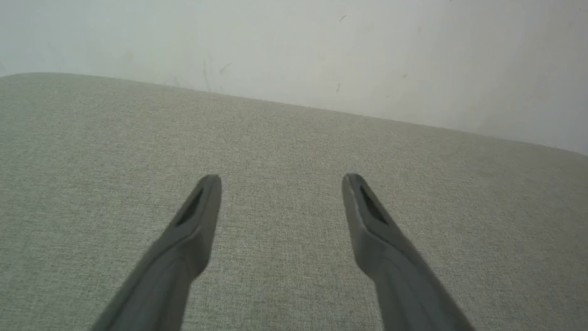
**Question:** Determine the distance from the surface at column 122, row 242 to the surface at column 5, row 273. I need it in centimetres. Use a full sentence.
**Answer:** As the crow flies, the surface at column 122, row 242 to the surface at column 5, row 273 is 6.8 cm.

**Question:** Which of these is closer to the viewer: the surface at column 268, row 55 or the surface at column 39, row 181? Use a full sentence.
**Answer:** In the depth comparison of the surface at column 268, row 55 and the surface at column 39, row 181, the closer one is the surface at column 39, row 181.

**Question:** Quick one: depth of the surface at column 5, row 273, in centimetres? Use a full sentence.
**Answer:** The z-distance from the camera to the surface at column 5, row 273 is 19.2 cm.

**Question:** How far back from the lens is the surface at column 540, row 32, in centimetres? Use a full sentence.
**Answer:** The surface at column 540, row 32 lies at roughly 56.1 cm from the camera.

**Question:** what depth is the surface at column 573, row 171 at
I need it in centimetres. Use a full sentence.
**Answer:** The photo places the surface at column 573, row 171 at a depth of 45.5 cm.

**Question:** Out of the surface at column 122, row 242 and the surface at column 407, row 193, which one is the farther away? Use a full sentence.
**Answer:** Of the two, the surface at column 122, row 242 and the surface at column 407, row 193, the farther is the surface at column 407, row 193.

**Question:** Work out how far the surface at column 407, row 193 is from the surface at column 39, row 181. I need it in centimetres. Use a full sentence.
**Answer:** The distance from the surface at column 407, row 193 to the surface at column 39, row 181 is 33.0 cm.

